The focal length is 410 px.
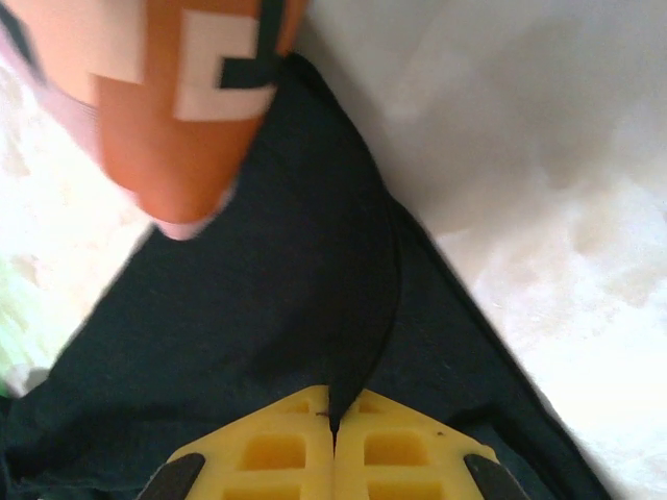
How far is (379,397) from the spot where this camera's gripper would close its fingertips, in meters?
0.014

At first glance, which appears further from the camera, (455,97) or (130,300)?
(130,300)

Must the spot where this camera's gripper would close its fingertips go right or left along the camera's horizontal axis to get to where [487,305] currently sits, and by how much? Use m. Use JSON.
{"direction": "right", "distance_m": 0.043}

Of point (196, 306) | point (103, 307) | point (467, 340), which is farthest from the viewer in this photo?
point (103, 307)

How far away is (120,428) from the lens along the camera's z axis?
293mm

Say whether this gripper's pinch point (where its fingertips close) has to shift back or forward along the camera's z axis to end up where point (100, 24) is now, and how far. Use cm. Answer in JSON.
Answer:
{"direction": "back", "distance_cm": 3.0}

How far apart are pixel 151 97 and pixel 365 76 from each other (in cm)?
5.8

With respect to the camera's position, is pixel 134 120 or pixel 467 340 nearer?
pixel 134 120

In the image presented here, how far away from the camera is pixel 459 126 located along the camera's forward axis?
103 mm

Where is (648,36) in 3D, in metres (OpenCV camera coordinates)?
(0.061, -0.042, 0.079)

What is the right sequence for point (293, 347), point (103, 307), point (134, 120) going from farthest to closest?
point (103, 307) → point (293, 347) → point (134, 120)

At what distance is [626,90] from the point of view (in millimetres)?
83

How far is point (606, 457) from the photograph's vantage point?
11.5 centimetres

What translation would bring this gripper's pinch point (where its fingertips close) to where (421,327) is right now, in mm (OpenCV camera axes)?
(27, -12, 37)

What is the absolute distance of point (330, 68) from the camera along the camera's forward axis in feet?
0.378

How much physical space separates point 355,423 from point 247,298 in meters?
0.103

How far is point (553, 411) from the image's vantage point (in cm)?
11.8

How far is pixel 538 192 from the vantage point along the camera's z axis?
99mm

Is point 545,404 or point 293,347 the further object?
point 293,347

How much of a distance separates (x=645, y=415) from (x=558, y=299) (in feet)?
0.123

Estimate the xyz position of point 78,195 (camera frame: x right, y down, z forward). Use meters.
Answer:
(-0.135, -0.031, 0.215)

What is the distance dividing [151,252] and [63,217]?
8.2cm

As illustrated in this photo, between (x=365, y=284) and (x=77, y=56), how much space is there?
9.5 centimetres

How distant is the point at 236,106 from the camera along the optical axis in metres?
0.087

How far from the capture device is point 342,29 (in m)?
0.109

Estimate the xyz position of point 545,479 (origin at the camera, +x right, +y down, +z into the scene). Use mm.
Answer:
(63, 67, 121)

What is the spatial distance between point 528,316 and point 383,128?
6.5cm
